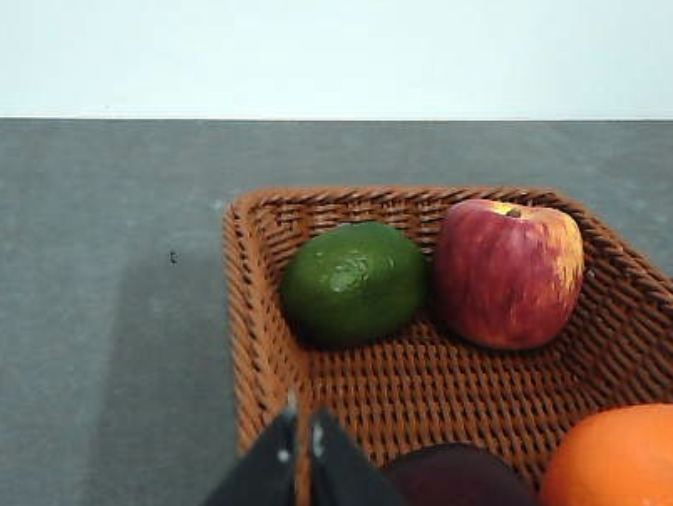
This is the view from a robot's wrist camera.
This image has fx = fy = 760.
Question: To push the basket at (640,344) off the farther of the photo's left and right edges, which side of it do I poke, right or left?
Answer: Right

Question: If every pixel's x were replaced by width minus x, which side would the red apple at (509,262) land on, right or left?
Answer: Left

